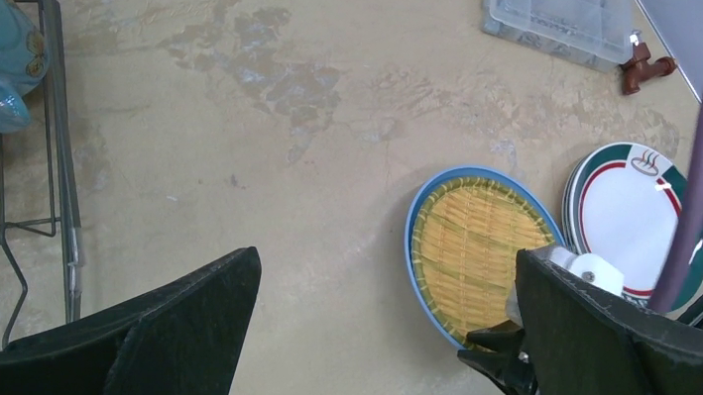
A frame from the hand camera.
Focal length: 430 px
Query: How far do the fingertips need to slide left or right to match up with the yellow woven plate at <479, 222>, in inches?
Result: About 3.2 in to the right.
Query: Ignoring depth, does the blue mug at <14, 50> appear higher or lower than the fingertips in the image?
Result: In the image, the blue mug at <14, 50> appears higher than the fingertips.
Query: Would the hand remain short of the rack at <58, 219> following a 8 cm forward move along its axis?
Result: yes
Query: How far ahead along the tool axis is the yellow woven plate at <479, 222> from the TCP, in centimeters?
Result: It's 18.9 cm.
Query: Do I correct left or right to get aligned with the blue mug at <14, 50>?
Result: Left.
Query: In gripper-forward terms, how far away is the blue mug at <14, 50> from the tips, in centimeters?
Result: Roughly 19.8 cm.
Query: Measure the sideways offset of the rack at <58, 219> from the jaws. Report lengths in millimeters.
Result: 270 mm to the left to line up with the rack at <58, 219>.
